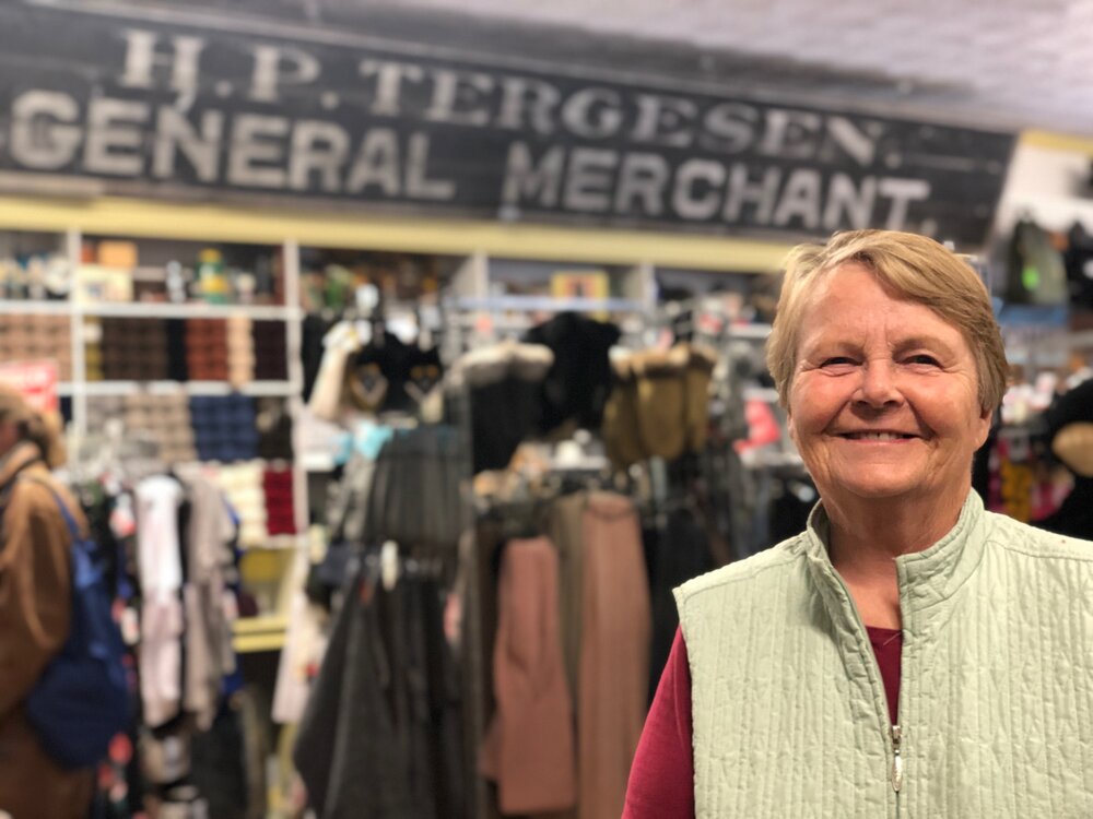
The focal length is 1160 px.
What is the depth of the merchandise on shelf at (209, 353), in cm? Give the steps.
Opposite edges: (206, 318), (206, 380)
True span ≈ 31.5 cm
Span in the image = 380 − 318 = 62 px
Depth = focal length × true span ÷ span in the image = 1160 × 31.5 ÷ 62 = 589.4 cm
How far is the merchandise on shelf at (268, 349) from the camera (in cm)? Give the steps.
Opposite edges: (267, 320), (270, 380)
True span ≈ 31.2 cm
Span in the image = √((270 − 267)² + (380 − 320)²) = 60 px
Depth = focal length × true span ÷ span in the image = 1160 × 31.2 ÷ 60 = 603.2 cm
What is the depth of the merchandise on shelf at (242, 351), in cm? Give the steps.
Opposite edges: (240, 316), (241, 386)
True span ≈ 35.7 cm
Span in the image = √((241 − 240)² + (386 − 316)²) = 70 px
Depth = focal length × true span ÷ span in the image = 1160 × 35.7 ÷ 70 = 591.6 cm
